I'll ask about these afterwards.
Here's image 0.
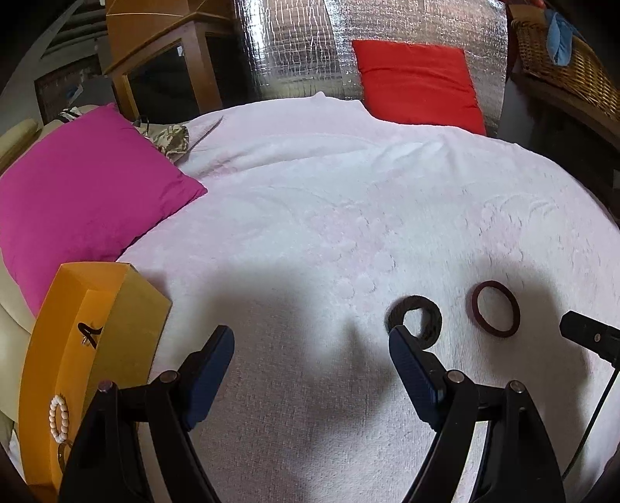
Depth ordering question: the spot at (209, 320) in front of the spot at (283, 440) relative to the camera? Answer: No
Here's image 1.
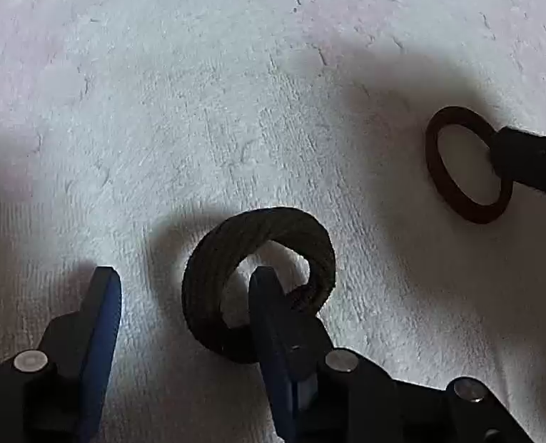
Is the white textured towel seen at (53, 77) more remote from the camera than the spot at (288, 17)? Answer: No
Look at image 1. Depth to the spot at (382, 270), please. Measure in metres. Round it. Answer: Roughly 0.15m
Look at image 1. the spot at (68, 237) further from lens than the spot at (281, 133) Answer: No
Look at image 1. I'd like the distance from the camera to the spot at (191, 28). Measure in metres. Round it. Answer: Roughly 0.18m
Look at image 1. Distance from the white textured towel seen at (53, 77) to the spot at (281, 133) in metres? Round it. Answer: Roughly 0.09m
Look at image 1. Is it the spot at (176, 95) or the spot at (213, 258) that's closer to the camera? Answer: The spot at (213, 258)
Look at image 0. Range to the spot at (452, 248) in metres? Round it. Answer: Roughly 0.20m
